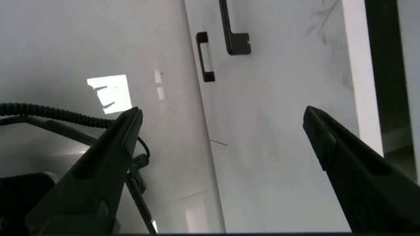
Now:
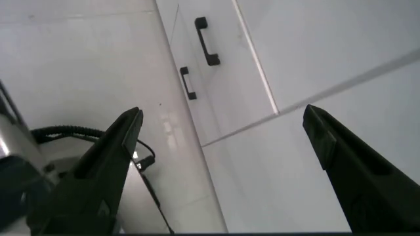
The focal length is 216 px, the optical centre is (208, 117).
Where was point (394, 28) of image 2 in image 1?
out of view
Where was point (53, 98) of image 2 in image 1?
[14, 45]
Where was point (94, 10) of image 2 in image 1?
out of view
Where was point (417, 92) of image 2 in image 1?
out of view
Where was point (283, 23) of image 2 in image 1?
out of view
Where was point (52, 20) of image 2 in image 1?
out of view
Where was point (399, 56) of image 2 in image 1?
out of view
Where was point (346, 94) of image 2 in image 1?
out of view
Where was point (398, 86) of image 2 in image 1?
out of view
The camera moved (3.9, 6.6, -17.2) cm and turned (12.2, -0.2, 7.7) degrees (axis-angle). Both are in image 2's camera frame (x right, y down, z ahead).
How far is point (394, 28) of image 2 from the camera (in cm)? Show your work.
Match in image 1: out of view, so can't triangulate
Depth ≈ 15.1 cm
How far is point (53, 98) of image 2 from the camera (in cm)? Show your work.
Match in image 1: (14, 45)
Lens distortion: small
With the camera's turn undone = (14, 45) rotated by (-12.2, 0.2, -7.7) degrees = (17, 119)
Disparity in x = 17 - 53 = -36 px
Pixels from centre = 17 - 208 = -191 px
Depth = (focal length * move right - pixels from centre * move ahead) / disparity = (216 * 3.9 - (-191) * (-17.2)) / (-36) = (842.4 - 3285.2) / (-36) = -2442.8 / (-36) = 67.9 cm
